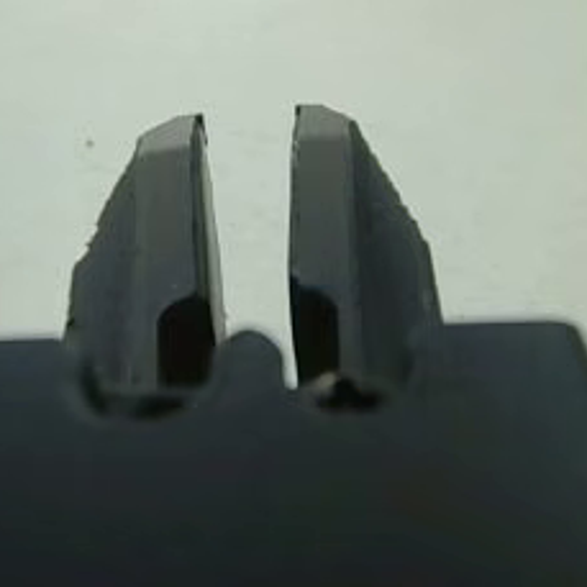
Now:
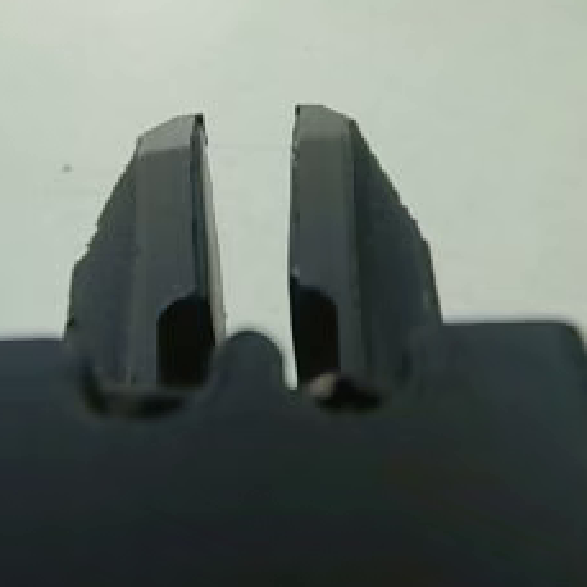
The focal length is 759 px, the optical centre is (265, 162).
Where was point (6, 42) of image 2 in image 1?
[44, 6]
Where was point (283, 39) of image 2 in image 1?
[315, 26]
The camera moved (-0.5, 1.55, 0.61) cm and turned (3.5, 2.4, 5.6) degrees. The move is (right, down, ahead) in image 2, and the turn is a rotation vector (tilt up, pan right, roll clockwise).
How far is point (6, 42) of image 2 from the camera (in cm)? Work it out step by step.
Same point in image 1: (44, 6)
Lens distortion: small
Without the rotation = (44, 6) rotated by (-3.5, -2.4, -5.6) degrees = (-1, 76)
Disparity in y = 76 - 42 = 34 px
Pixels from centre = 76 - 162 = -86 px
Depth = (focal length · move down - pixels from centre · move ahead) / disparity = (759 · 1.55 - (-86) · 0.61) / 34 = (1176.45 - (-52.46)) / 34 = 1228.91 / 34 = 36.1 cm
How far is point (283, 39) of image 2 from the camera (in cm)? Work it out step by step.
Same point in image 1: (315, 26)
Lens distortion: small
Without the rotation = (315, 26) rotated by (-3.5, -2.4, -5.6) degrees = (272, 71)
Disparity in y = 71 - 39 = 32 px
Pixels from centre = 71 - 162 = -91 px
Depth = (focal length · move down - pixels from centre · move ahead) / disparity = (759 · 1.55 - (-91) · 0.61) / 32 = (1176.45 - (-55.51)) / 32 = 1231.96 / 32 = 38.5 cm
